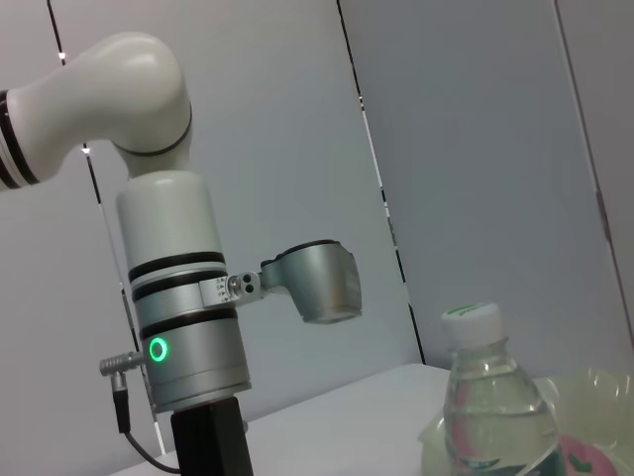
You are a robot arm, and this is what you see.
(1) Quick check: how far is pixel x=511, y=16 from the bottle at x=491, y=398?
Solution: around 425 millimetres
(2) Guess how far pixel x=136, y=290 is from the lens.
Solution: around 356 millimetres
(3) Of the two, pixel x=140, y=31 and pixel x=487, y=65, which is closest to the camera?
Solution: pixel x=487, y=65
